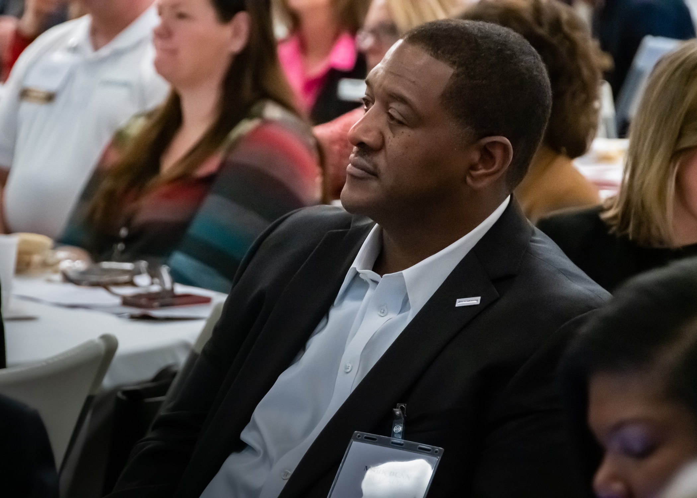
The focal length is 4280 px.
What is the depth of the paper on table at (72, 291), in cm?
604.6
